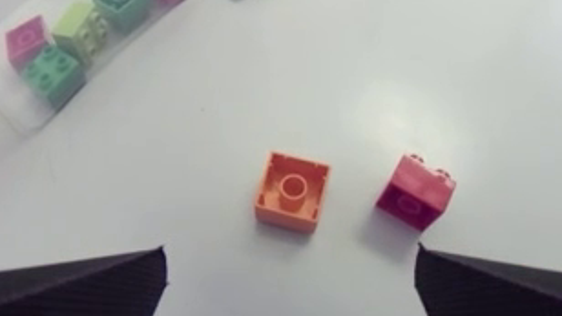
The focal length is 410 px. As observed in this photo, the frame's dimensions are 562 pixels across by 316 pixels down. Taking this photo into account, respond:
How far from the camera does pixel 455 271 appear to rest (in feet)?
0.282

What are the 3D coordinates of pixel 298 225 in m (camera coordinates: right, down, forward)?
(0.009, 0.034, 0.205)

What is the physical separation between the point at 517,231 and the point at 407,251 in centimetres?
7.4

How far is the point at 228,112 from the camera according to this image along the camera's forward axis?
24.8 centimetres

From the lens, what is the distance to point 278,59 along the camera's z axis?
0.880ft

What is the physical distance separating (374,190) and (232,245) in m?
0.084

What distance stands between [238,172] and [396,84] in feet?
0.391

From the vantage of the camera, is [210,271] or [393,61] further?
[393,61]

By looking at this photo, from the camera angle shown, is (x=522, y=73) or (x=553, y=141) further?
(x=522, y=73)

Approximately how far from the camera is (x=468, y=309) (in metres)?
0.079

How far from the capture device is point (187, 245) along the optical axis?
21.1 cm

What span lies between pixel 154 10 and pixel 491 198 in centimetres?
25.5

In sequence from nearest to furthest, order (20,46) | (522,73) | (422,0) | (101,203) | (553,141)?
(20,46)
(101,203)
(553,141)
(522,73)
(422,0)

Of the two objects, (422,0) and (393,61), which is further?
(422,0)

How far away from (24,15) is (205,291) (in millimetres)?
171

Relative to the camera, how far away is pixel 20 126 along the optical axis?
0.236 metres

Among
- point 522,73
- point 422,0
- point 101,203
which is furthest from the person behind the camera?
point 422,0

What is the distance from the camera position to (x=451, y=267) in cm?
8.7

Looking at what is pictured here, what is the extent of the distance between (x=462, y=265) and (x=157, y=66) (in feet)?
0.768

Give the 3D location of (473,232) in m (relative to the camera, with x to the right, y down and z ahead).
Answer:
(0.110, 0.043, 0.217)

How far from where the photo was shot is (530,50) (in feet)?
0.938

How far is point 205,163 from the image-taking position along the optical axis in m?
0.233

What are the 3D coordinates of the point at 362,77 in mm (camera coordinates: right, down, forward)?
(53, -53, 264)
